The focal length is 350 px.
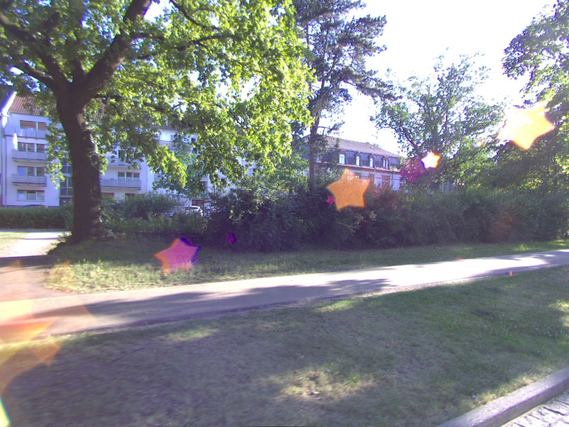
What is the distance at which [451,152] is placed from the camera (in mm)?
46863

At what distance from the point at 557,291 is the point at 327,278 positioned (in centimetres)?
432

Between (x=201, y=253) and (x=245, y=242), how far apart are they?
4.16 ft

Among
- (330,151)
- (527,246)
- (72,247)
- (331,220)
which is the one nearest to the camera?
(72,247)

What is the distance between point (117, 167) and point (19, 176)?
1080 centimetres

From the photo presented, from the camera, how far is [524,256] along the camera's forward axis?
35.2ft

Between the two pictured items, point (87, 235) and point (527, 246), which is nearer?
point (87, 235)

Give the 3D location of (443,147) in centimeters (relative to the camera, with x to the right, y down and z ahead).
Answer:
(2048, -815, 4532)

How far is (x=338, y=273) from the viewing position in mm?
7127

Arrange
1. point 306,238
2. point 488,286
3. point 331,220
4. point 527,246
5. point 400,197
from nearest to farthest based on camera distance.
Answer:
point 488,286, point 331,220, point 306,238, point 400,197, point 527,246

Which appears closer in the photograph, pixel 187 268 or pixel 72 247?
pixel 187 268

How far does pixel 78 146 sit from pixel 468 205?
14.5 m

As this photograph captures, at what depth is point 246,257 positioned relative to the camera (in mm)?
8371

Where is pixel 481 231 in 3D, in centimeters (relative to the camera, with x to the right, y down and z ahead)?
(830, 74, 1483)

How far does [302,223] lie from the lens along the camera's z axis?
11.6m

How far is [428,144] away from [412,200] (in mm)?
36808

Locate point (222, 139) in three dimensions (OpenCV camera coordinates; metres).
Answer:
(-1.83, -2.07, 10.22)

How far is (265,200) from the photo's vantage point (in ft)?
31.5

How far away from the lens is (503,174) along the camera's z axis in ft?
70.6

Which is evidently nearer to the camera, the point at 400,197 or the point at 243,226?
the point at 243,226

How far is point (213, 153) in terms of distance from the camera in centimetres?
1257

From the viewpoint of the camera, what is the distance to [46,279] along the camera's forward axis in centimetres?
581

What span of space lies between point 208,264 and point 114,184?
42844mm
